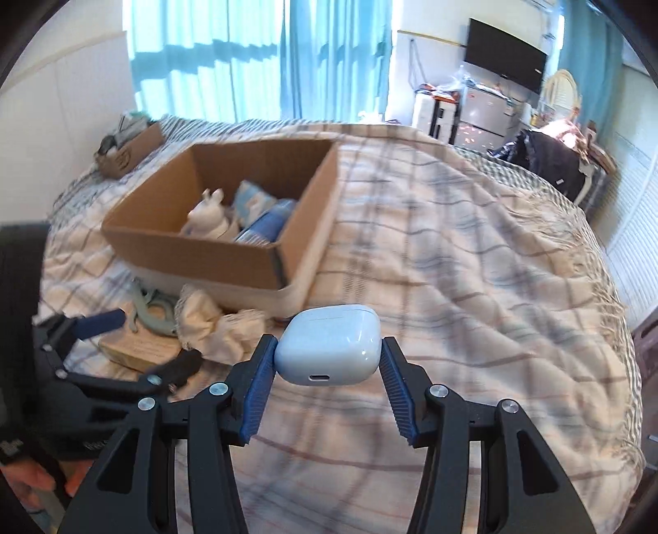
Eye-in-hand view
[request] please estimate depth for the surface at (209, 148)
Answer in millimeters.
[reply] Depth: 295 millimeters.
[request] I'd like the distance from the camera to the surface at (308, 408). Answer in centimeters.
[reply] The surface at (308, 408) sits about 18.0 centimeters away.
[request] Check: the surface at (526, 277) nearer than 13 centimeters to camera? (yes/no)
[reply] No.
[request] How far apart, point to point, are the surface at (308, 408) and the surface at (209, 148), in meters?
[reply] Straight line: 0.341 meters.
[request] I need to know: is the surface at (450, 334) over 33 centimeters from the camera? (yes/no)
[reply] No.
